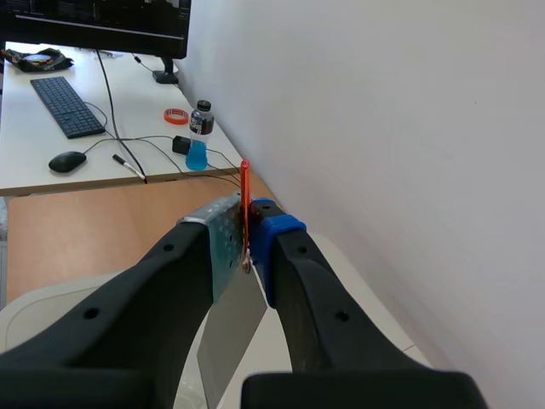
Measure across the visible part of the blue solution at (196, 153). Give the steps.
True size ~ 9.3 cm
Opposite edges: (196, 141), (196, 169)
Apparent size = 169 - 141 = 28 px
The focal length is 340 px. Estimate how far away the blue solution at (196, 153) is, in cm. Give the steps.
Depth = focal length * true size / apparent size = 340 * 9.3 / 28 = 112.9 cm
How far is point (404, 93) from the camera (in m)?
0.65
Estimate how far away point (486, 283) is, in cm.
56.9
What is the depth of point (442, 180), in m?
0.61
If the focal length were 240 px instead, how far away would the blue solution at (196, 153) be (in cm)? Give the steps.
Depth = focal length * true size / apparent size = 240 * 9.3 / 28 = 79.7 cm
